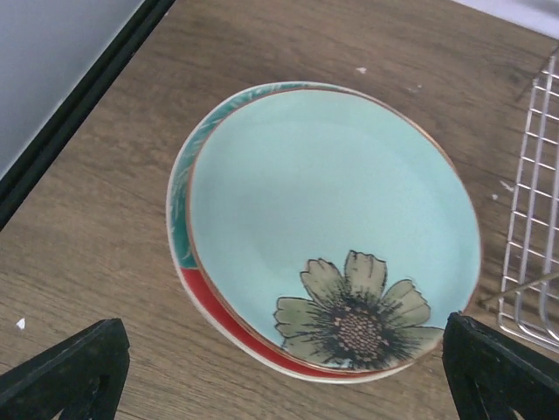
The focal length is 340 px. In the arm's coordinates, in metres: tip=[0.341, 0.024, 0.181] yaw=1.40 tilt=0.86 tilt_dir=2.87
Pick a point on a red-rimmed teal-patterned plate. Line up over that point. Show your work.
Red-rimmed teal-patterned plate: at (203, 301)
Going straight down, the gripper lands at: (265, 351)
Gap right in the picture ≈ -0.035 m
Gap up in the picture ≈ 0.025 m
Picture right, in the arm's axes = (cos(yaw), sin(yaw)) = (cos(1.40), sin(1.40)) = (0.170, 0.985)
Picture up, in the arm's axes = (-sin(yaw), cos(yaw)) = (-0.985, 0.170)
Move = gap right × picture right + gap up × picture up = -0.035 × (0.170, 0.985) + 0.025 × (-0.985, 0.170) = (-0.031, -0.030) m
Goal = tip + move = (0.341, 0.024) + (-0.031, -0.030) = (0.310, -0.006) m
Length of the move = √((-0.031)² + (-0.030)²) = 0.043 m
Lined up before the move (within 0.02 m)? 0.043 ≥ 0.02, so no
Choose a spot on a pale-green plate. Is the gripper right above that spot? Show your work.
Pale-green plate: at (331, 220)
Going straight down, the gripper lands at: (265, 351)
Gap right in the picture ≈ 0.047 m
Gap up in the picture ≈ 0.087 m
Picture right, in the arm's axes = (cos(yaw), sin(yaw)) = (cos(1.40), sin(1.40)) = (0.170, 0.985)
Picture up, in the arm's axes = (-sin(yaw), cos(yaw)) = (-0.985, 0.170)
Move = gap right × picture right + gap up × picture up = 0.047 × (0.170, 0.985) + 0.087 × (-0.985, 0.170) = (-0.078, 0.061) m
Goal = tip + move = (0.341, 0.024) + (-0.078, 0.061) = (0.263, 0.085) m
Length of the move = √((-0.078)² + 0.061²) = 0.099 m
Lined up (within 0.02 m)? 0.099 ≥ 0.02, so no
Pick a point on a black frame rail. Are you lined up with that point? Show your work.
Black frame rail: at (61, 130)
Going straight down, the gripper lands at: (265, 351)
Gap right in the picture ≈ -0.185 m
Gap up in the picture ≈ 0.189 m
Picture right, in the arm's axes = (cos(yaw), sin(yaw)) = (cos(1.40), sin(1.40)) = (0.170, 0.985)
Picture up, in the arm's axes = (-sin(yaw), cos(yaw)) = (-0.985, 0.170)
Move = gap right × picture right + gap up × picture up = -0.185 × (0.170, 0.985) + 0.189 × (-0.985, 0.170) = (-0.218, -0.150) m
Goal = tip + move = (0.341, 0.024) + (-0.218, -0.150) = (0.123, -0.126) m
Length of the move = √((-0.218)² + (-0.150)²) = 0.265 m
Lined up (within 0.02 m)? 0.265 ≥ 0.02, so no
